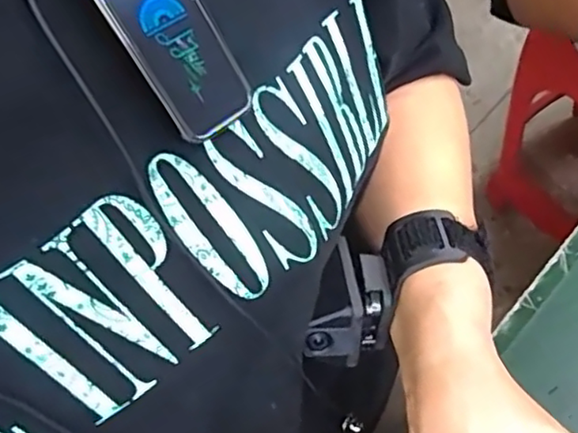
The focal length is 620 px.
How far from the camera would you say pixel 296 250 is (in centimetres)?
24.2

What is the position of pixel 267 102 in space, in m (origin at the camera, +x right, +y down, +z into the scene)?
(-0.004, -0.038, 0.226)

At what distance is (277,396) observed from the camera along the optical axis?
273 mm

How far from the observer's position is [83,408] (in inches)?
8.56

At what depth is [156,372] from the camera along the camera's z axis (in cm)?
23.0

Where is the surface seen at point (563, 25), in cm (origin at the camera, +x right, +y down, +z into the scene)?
(22.8, -16.1, 49.8)

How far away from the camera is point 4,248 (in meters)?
0.193

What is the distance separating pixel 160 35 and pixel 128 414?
124 millimetres

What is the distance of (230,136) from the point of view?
0.224 m

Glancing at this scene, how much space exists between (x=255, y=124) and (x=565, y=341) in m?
0.199

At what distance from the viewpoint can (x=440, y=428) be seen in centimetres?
21.1

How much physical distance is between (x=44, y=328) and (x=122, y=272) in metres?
0.027

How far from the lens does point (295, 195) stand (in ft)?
0.774

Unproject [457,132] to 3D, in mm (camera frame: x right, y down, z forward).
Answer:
(94, -47, 342)

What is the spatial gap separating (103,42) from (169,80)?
0.019 m

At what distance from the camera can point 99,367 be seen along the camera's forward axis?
21.9 cm

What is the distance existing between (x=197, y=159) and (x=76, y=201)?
0.037 metres

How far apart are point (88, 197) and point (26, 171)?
19mm
